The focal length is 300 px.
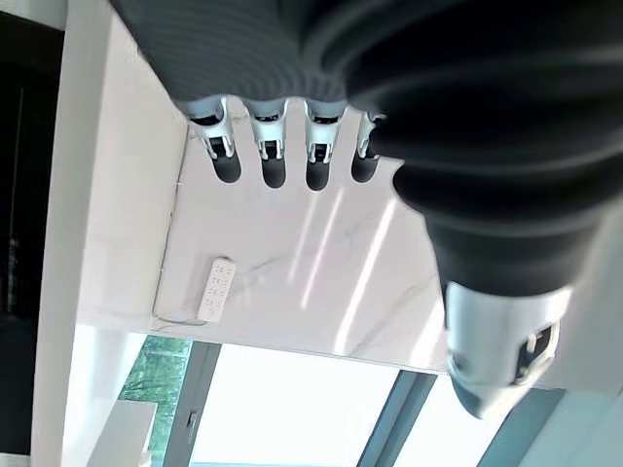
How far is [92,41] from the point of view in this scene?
27.8cm

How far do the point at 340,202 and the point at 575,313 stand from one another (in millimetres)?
1193

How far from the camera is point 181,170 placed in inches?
32.21

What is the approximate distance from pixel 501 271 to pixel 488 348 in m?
0.03

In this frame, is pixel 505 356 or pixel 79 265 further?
pixel 79 265

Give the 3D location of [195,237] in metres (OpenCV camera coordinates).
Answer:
(-0.354, -0.038, 0.877)

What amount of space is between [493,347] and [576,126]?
0.06 meters

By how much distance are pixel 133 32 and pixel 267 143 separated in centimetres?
9.1

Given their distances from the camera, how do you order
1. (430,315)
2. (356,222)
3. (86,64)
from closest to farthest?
(86,64), (356,222), (430,315)

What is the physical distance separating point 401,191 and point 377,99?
21mm

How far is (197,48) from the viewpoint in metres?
0.07

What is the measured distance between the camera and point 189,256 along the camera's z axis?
890 mm

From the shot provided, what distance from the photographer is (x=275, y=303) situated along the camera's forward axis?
98.0cm

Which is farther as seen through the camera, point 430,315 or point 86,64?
point 430,315

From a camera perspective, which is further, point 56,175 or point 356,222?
point 356,222

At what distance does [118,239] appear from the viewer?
45.0 centimetres

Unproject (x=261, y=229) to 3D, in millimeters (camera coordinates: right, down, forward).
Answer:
(-167, -66, 905)

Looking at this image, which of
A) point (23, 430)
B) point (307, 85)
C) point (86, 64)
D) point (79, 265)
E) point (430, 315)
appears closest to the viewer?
point (307, 85)

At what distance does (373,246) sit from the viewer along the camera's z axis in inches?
38.82

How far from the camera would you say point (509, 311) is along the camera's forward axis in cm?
7.0

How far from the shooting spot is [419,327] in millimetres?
1120

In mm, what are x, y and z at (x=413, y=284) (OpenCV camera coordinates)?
(338, 118, 1059)

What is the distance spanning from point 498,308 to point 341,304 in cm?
96.9
